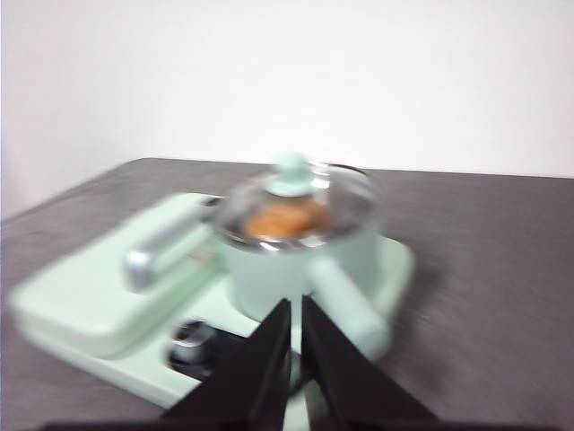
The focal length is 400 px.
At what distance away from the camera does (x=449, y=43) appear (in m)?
0.639

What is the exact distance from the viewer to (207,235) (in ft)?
1.434

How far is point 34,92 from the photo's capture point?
1203 millimetres

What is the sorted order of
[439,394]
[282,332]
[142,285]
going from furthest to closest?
[142,285], [439,394], [282,332]

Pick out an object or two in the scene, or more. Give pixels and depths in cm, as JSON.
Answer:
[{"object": "orange-brown potato", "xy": [284, 217], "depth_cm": 36.8}, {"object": "steamer", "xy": [300, 266], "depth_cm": 32.1}, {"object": "lid", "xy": [296, 193], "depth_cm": 35.4}]

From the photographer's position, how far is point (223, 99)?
0.899 meters

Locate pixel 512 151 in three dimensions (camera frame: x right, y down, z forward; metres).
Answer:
(0.356, -0.103, 0.664)

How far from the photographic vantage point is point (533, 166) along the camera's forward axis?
65.9 centimetres

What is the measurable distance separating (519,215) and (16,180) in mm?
1634

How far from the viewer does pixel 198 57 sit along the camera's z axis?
0.878 m

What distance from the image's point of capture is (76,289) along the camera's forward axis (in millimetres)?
404

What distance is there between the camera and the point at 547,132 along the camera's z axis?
2.059 feet

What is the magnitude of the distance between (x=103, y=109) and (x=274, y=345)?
1163 mm

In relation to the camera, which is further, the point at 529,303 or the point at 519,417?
the point at 529,303

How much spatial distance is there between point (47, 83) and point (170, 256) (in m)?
1.037

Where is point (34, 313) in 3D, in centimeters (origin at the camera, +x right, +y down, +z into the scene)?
(-24.9, 9.6, 38.9)

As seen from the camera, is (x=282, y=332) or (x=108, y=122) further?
(x=108, y=122)

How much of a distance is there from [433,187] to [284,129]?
1.110ft
